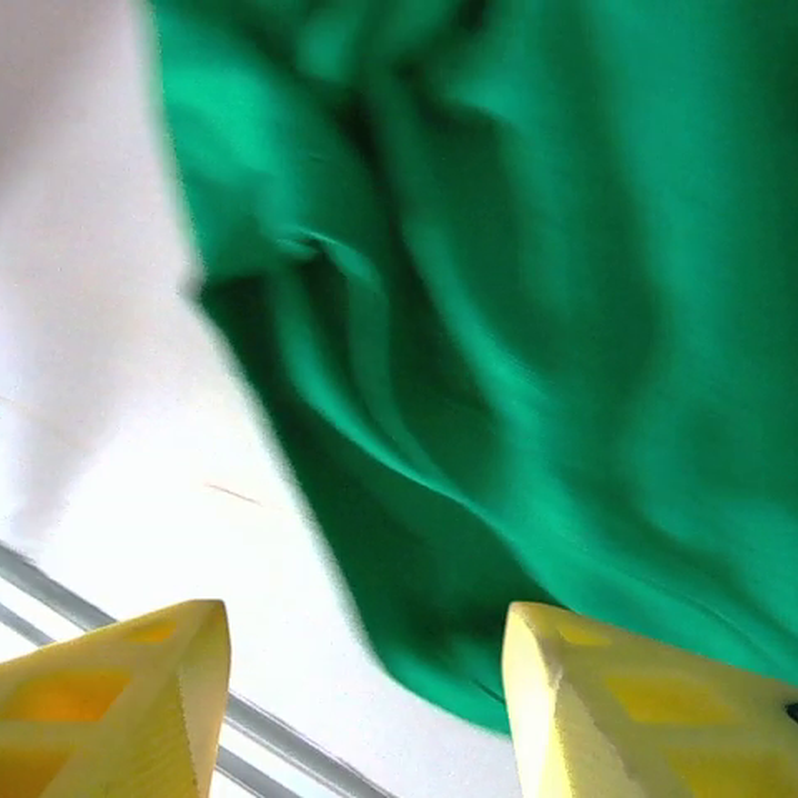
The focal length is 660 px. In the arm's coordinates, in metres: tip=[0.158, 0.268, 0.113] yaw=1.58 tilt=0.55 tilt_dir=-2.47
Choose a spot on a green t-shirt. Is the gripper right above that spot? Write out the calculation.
Green t-shirt: at (549, 295)
Going straight down, the gripper lands at: (480, 512)
Error right in the picture: about 0.020 m
Error up in the picture: about 0.053 m
Picture right, in the arm's axes = (cos(yaw), sin(yaw)) = (cos(1.58), sin(1.58)) = (-0.009, 1.000)
Picture up, in the arm's axes = (-sin(yaw), cos(yaw)) = (-1.000, -0.009)
Move = error right * picture right + error up * picture up = 0.020 * (-0.009, 1.000) + 0.053 * (-1.000, -0.009) = (-0.053, 0.020) m
New position = tip + move = (0.158, 0.268) + (-0.053, 0.020) = (0.105, 0.288) m
Distance to move = sqrt((-0.053)^2 + 0.020^2) = 0.057 m
Lined up (within 0.02 m)? 0.057 >= 0.02, so no
